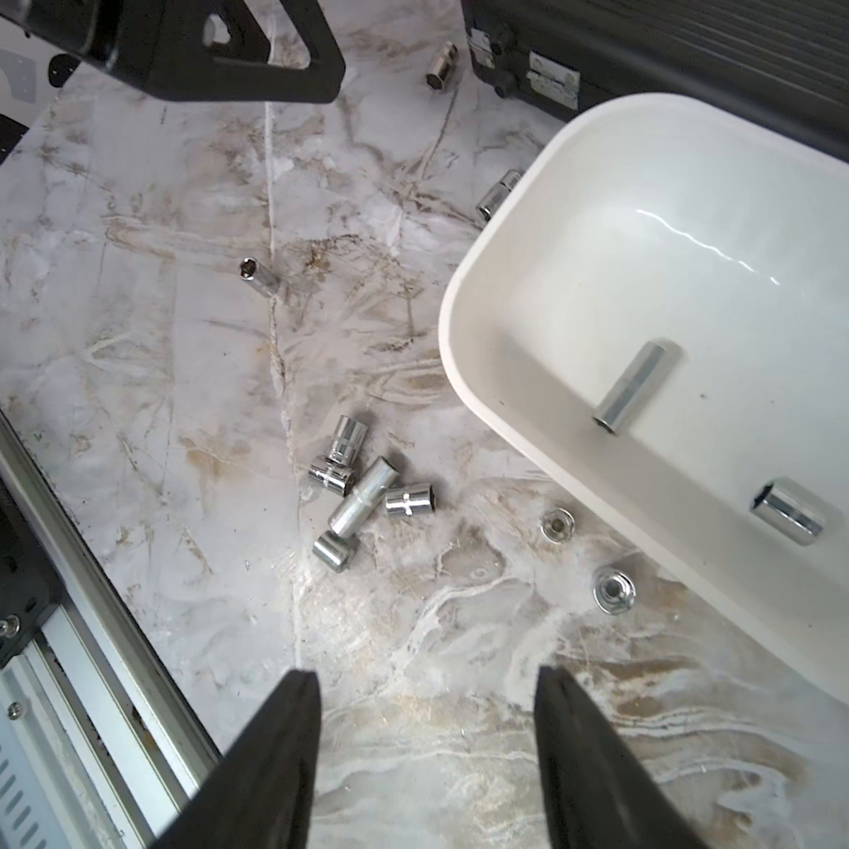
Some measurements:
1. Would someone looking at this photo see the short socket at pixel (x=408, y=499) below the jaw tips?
No.
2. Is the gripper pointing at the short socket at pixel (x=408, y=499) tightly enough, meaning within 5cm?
No.
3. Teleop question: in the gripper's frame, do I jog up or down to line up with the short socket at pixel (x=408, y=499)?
Down.
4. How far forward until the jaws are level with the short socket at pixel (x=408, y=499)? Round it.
15cm.
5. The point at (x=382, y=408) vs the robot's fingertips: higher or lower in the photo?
Higher.
